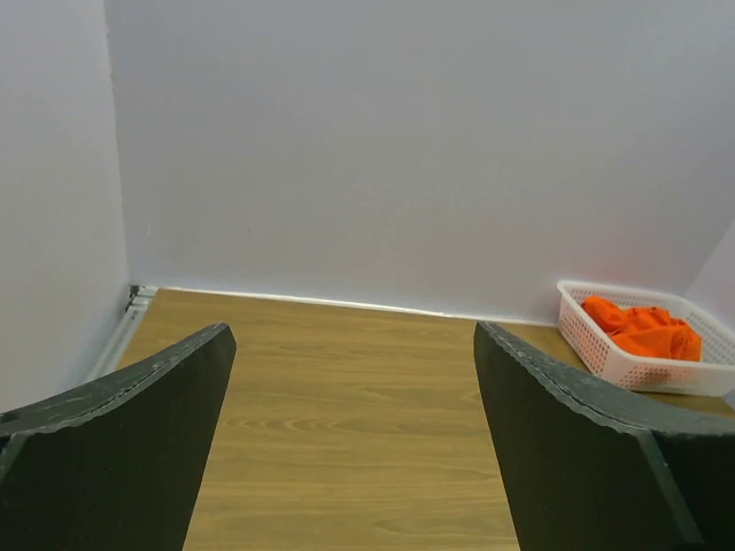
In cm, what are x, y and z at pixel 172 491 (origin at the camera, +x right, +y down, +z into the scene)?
(-4.7, 4.9, 10.5)

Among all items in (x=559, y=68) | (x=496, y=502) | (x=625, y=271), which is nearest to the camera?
(x=496, y=502)

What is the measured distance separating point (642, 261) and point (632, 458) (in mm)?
1060

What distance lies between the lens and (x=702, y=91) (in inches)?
30.84

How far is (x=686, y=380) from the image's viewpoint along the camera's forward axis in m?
0.81

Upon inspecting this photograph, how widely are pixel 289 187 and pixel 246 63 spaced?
0.20m

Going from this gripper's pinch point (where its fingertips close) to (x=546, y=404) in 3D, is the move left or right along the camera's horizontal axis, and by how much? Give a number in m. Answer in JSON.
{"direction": "right", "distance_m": 0.042}

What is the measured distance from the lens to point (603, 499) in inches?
2.74

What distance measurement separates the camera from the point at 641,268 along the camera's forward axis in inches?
38.28

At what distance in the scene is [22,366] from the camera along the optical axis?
0.50 metres

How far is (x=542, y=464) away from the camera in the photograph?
0.09 meters

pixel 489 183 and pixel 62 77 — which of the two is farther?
pixel 489 183

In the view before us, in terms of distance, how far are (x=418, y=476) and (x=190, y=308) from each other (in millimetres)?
484

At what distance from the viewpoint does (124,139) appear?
713mm

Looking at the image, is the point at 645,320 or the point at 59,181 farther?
the point at 645,320

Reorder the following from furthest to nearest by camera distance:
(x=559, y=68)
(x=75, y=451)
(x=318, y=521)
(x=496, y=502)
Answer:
(x=559, y=68) → (x=496, y=502) → (x=318, y=521) → (x=75, y=451)

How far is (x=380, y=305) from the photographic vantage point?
3.052 ft

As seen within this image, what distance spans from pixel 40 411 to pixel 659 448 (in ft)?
0.32

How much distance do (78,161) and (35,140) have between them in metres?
0.11

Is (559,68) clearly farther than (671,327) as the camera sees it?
No

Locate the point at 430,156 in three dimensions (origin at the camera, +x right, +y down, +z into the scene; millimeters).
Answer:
(104, -220, 789)

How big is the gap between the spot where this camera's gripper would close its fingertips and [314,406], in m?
0.53

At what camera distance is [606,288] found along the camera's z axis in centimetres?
97.7

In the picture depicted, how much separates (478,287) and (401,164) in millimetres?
319

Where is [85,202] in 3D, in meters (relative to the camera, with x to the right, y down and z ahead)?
(-0.395, -0.110, 0.617)

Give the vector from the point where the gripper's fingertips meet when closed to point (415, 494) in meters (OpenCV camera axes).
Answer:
(0.061, 0.249, 0.409)

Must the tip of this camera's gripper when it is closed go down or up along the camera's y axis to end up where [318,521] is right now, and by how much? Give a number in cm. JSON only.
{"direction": "down", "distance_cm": 25.4}
